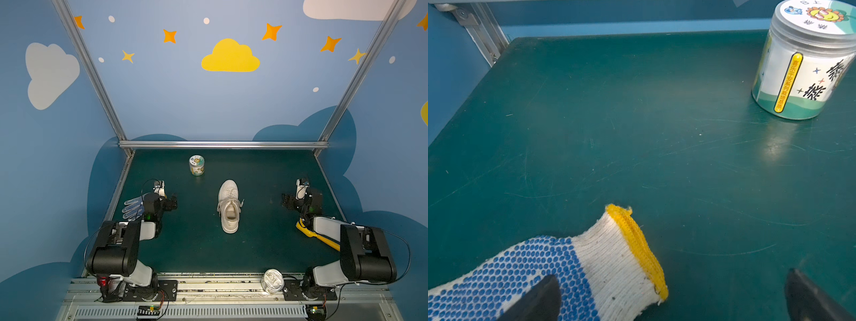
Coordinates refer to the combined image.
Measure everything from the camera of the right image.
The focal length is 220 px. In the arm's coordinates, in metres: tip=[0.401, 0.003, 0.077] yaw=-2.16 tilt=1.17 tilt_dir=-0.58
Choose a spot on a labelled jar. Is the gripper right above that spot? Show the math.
Labelled jar: pixel (808, 58)
Spot straight below the gripper: (670, 302)
Error right in the picture ≈ 0.122 m
Error up in the picture ≈ 0.156 m
Picture right, in the arm's axes = (cos(yaw), sin(yaw)) = (cos(-2.16), sin(-2.16)) = (-0.556, -0.831)
Picture up, in the arm's axes = (-sin(yaw), cos(yaw)) = (0.831, -0.556)
Move = error right × picture right + error up × picture up = 0.122 × (-0.556, -0.831) + 0.156 × (0.831, -0.556) = (0.062, -0.188) m
New position = tip + move = (0.401, 0.003) + (0.062, -0.188) = (0.463, -0.185) m
Length of the move = √(0.062² + (-0.188)²) = 0.198 m
Lined up (within 0.02 m)? 0.198 ≥ 0.02, so no
